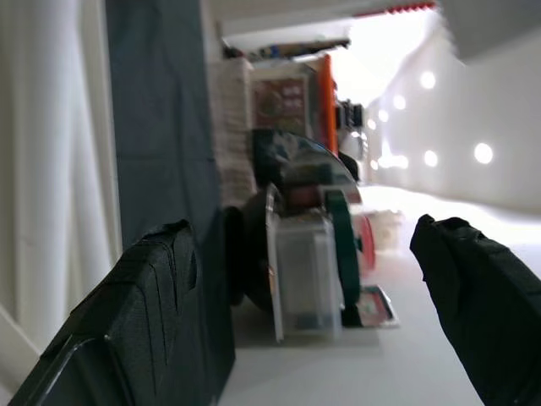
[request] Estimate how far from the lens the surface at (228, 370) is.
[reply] 696 mm.
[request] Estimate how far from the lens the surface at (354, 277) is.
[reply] 840 mm.
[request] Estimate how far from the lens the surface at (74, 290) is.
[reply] 210 mm.
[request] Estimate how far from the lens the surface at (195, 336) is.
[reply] 505 mm.
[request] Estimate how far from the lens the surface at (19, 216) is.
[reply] 183 mm.
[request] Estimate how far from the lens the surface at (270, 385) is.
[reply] 764 mm.
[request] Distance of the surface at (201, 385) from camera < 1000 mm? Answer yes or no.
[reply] Yes.
